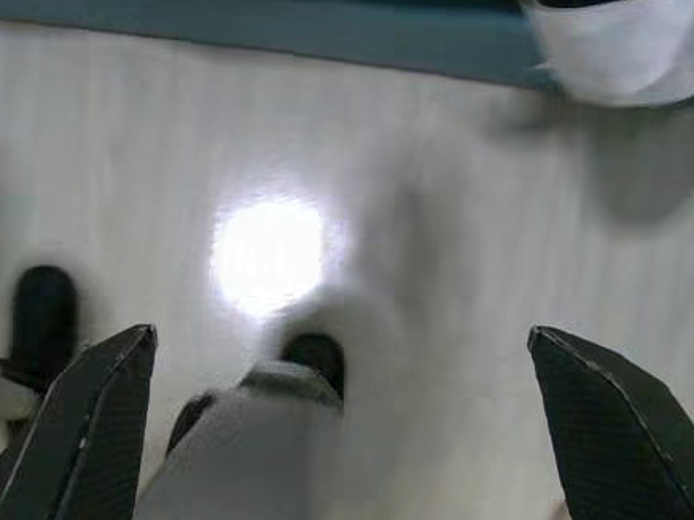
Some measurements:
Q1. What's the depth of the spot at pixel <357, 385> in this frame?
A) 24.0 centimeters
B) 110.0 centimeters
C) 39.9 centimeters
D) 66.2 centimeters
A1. D) 66.2 centimeters

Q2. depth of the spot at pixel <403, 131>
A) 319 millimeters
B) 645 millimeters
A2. B) 645 millimeters

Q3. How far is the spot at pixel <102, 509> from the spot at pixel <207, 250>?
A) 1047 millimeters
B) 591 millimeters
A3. B) 591 millimeters

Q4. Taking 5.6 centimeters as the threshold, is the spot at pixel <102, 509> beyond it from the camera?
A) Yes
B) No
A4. A) Yes

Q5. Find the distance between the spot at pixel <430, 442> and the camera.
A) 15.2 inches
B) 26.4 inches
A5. B) 26.4 inches

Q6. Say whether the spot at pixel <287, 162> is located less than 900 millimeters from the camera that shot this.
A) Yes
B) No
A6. A) Yes

